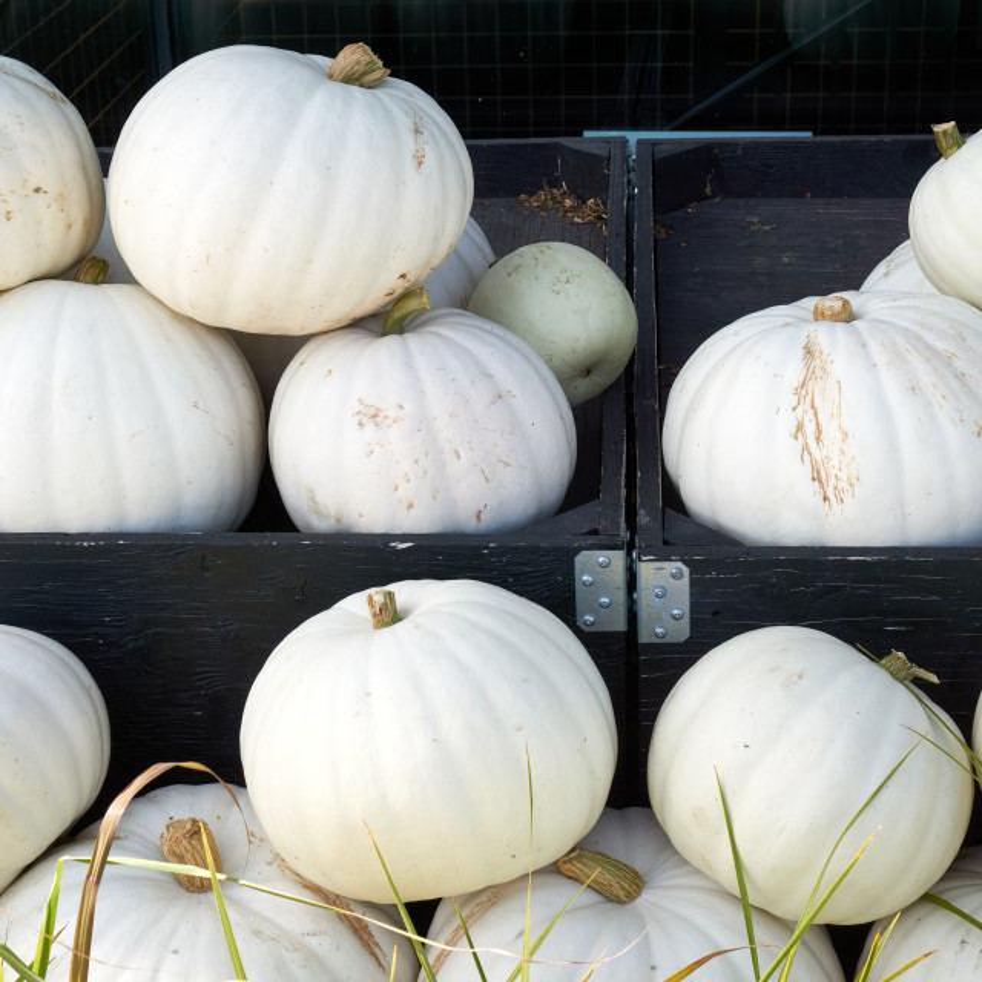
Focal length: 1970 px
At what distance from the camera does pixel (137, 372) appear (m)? 1.75
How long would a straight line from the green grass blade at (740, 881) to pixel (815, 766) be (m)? 0.16
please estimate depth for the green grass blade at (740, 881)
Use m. 1.34
